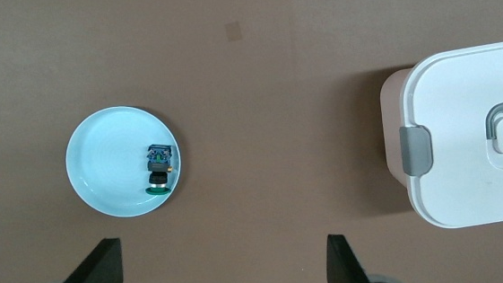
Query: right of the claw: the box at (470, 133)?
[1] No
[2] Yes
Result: 2
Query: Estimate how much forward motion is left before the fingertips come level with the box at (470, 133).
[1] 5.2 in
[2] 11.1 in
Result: 2
